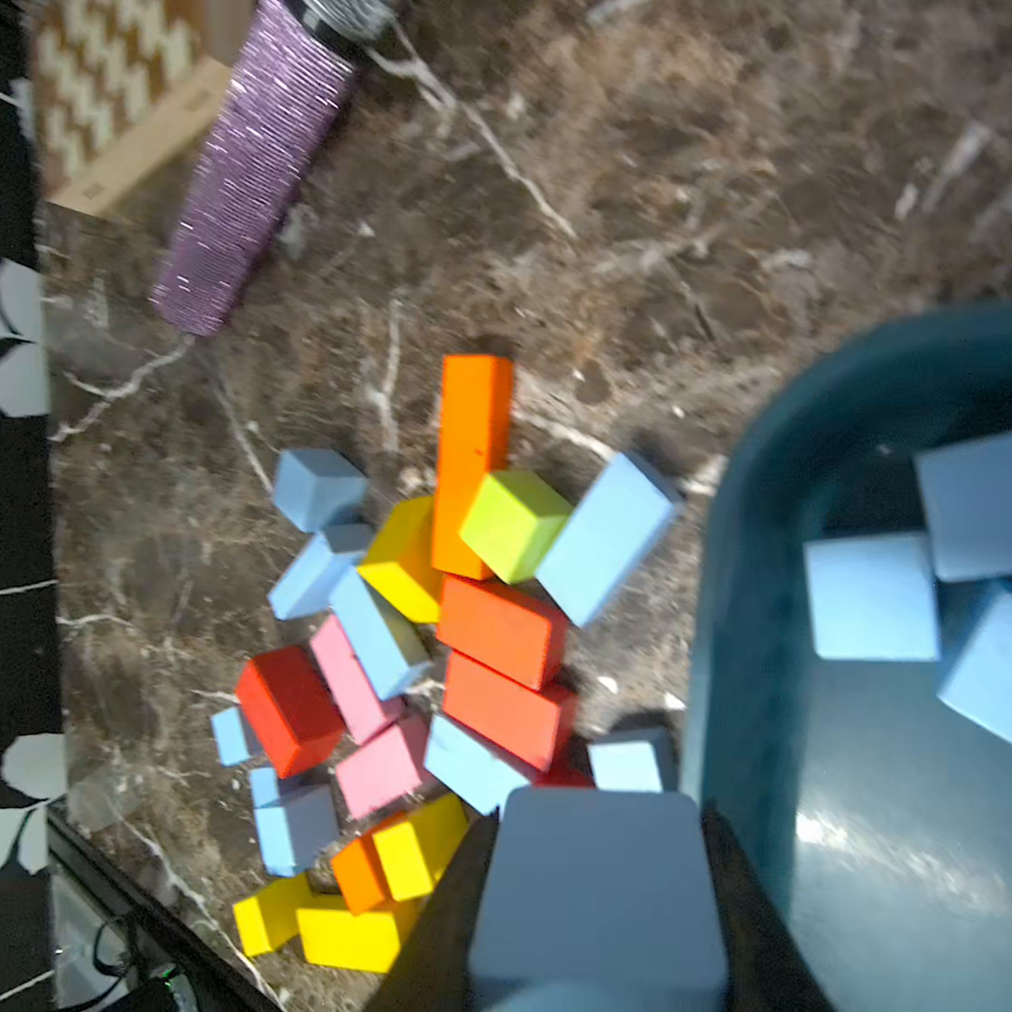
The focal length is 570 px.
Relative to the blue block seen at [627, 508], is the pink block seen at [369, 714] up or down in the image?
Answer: down
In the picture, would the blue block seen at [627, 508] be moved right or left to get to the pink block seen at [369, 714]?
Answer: left
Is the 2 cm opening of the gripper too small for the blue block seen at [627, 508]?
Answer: yep
